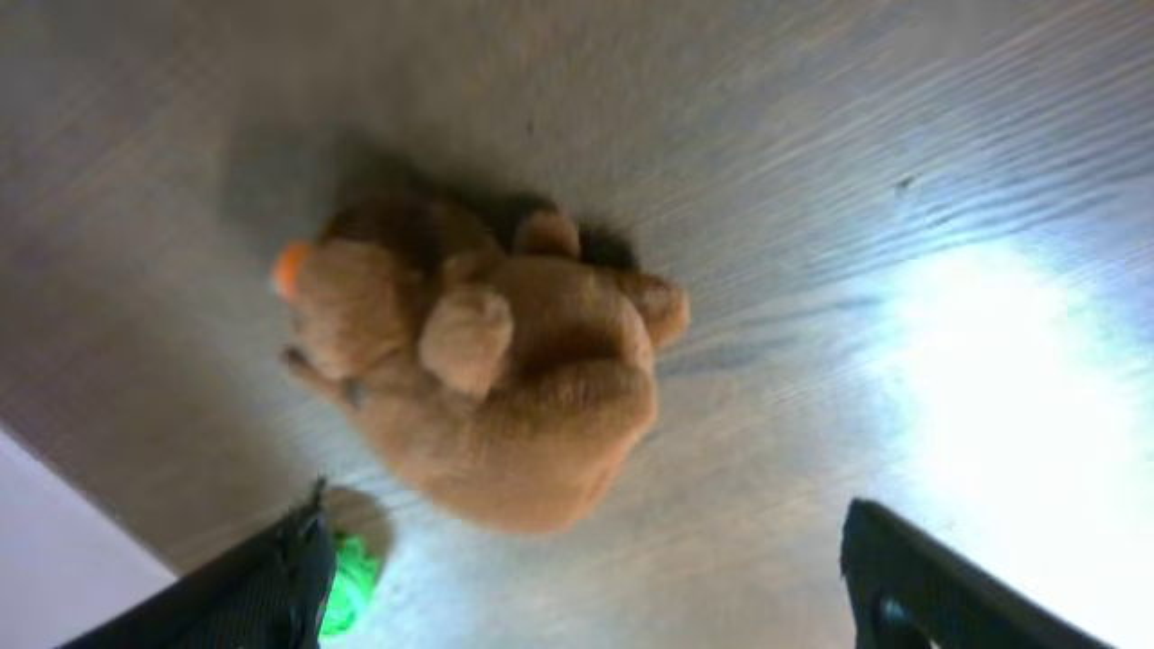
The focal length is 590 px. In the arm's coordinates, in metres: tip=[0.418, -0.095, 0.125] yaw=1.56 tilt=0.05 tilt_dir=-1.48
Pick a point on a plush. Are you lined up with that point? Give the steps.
Plush: at (487, 377)
Spot straight below the gripper: (584, 343)
Error right in the picture ~ -0.025 m
Error up in the picture ~ -0.005 m
Picture right, in the arm's axes = (cos(yaw), sin(yaw)) = (cos(1.56), sin(1.56)) = (0.011, 1.000)
Picture up, in the arm's axes = (-sin(yaw), cos(yaw)) = (-1.000, 0.011)
Move = error right * picture right + error up * picture up = -0.025 * (0.011, 1.000) + (-0.005) * (-1.000, 0.011) = (0.005, -0.025) m
New position = tip + move = (0.418, -0.095) + (0.005, -0.025) = (0.423, -0.120) m
Length of the move = sqrt(0.005**2 + (-0.025)**2) = 0.025 m
Lined up (within 0.02 m)? 0.025 >= 0.02, so no
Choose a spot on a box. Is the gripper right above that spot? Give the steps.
Box: at (53, 539)
Spot straight below the gripper: (584, 343)
Error right in the picture ~ -0.267 m
Error up in the picture ~ -0.152 m
Picture right, in the arm's axes = (cos(yaw), sin(yaw)) = (cos(1.56), sin(1.56)) = (0.011, 1.000)
Picture up, in the arm's axes = (-sin(yaw), cos(yaw)) = (-1.000, 0.011)
Move = error right * picture right + error up * picture up = -0.267 * (0.011, 1.000) + (-0.152) * (-1.000, 0.011) = (0.149, -0.269) m
New position = tip + move = (0.418, -0.095) + (0.149, -0.269) = (0.567, -0.364) m
Length of the move = sqrt(0.149**2 + (-0.269)**2) = 0.308 m
Lined up (within 0.02 m)? 0.308 >= 0.02, so no
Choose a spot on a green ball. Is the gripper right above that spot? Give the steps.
Green ball: at (352, 581)
Spot straight below the gripper: (584, 343)
Error right in the picture ~ -0.106 m
Error up in the picture ~ -0.149 m
Picture right, in the arm's axes = (cos(yaw), sin(yaw)) = (cos(1.56), sin(1.56)) = (0.011, 1.000)
Picture up, in the arm's axes = (-sin(yaw), cos(yaw)) = (-1.000, 0.011)
Move = error right * picture right + error up * picture up = -0.106 * (0.011, 1.000) + (-0.149) * (-1.000, 0.011) = (0.148, -0.108) m
New position = tip + move = (0.418, -0.095) + (0.148, -0.108) = (0.566, -0.203) m
Length of the move = sqrt(0.148**2 + (-0.108)**2) = 0.183 m
Lined up (within 0.02 m)? 0.183 >= 0.02, so no
